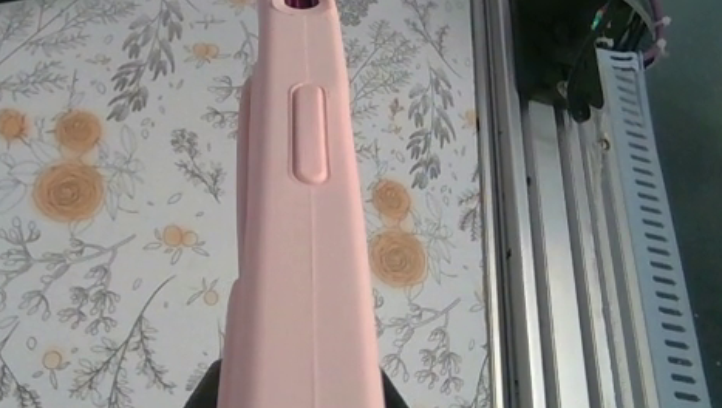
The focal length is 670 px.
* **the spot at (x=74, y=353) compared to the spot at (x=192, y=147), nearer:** the spot at (x=74, y=353)
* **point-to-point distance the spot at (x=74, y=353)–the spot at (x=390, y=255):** 19.5 centimetres
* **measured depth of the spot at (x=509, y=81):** 53.0 centimetres
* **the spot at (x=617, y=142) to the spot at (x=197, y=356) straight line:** 36.1 centimetres
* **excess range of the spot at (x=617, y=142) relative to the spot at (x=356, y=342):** 47.7 centimetres
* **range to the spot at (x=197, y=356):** 36.0 centimetres
